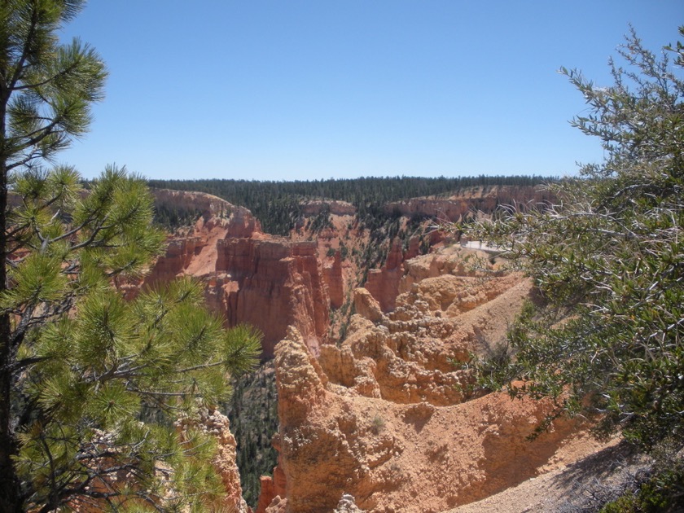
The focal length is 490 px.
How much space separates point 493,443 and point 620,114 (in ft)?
16.0

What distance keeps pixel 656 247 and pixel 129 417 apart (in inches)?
172

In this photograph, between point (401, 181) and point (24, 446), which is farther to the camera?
point (401, 181)

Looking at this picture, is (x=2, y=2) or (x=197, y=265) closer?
(x=2, y=2)

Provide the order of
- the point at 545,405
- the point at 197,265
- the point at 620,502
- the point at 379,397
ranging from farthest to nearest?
the point at 197,265, the point at 379,397, the point at 545,405, the point at 620,502

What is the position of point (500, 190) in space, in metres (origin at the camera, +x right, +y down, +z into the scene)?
(16.12, -6.76, 49.81)

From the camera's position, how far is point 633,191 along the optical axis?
494 cm

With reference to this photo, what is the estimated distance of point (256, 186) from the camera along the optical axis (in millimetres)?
73875

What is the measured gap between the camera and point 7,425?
145 inches

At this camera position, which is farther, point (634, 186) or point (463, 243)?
point (463, 243)

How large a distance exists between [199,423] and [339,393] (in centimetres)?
235

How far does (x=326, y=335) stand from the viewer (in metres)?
35.1

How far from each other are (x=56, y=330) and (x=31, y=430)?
100cm

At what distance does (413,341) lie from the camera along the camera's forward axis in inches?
412

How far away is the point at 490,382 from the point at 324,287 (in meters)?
32.9

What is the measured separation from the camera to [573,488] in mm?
5293

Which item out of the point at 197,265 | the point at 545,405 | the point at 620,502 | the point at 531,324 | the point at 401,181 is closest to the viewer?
the point at 620,502

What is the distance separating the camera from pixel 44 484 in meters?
3.87

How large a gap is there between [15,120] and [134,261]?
1456 mm

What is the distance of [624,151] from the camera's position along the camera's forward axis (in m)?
5.32

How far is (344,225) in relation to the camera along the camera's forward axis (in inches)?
2245

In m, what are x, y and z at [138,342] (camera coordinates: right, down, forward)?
(-1.49, 0.63, 3.59)

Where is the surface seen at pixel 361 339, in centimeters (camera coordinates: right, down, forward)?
(41, 170, 994)
